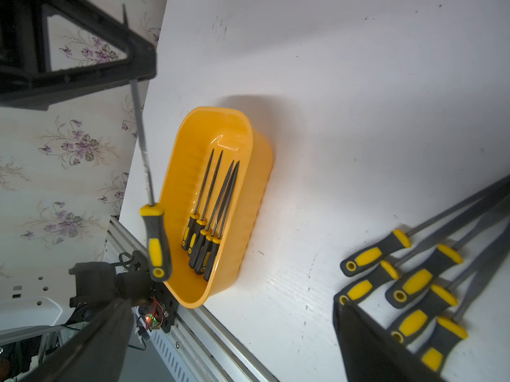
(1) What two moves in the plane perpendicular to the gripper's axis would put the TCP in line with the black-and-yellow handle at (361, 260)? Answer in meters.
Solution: It's 0.122 m right and 0.055 m down.
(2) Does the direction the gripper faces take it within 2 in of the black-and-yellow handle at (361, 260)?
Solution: No.
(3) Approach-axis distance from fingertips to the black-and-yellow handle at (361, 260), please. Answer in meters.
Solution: 0.088 m from the fingertips.
